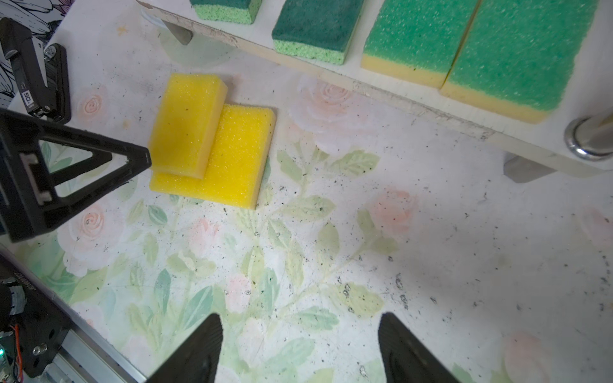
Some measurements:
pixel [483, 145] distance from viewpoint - 0.22 m.
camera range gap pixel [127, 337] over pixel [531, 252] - 0.06 m.
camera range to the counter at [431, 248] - 0.21 m.
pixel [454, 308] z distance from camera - 0.20 m.
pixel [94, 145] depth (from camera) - 0.15 m.
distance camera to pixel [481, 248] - 0.21 m.
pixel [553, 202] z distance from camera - 0.20 m.
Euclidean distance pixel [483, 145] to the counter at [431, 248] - 0.12 m.
